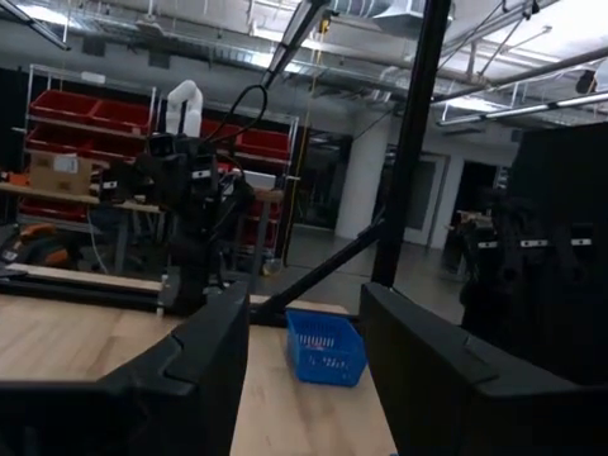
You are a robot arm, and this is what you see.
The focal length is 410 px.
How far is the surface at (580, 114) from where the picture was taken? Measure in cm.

448 cm

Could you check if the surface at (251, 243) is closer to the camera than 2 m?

no

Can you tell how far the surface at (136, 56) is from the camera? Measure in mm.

4301 mm

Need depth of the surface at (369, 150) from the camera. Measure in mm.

4934 mm

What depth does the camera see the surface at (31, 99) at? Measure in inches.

135 in

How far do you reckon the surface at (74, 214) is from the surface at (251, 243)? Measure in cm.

141 cm

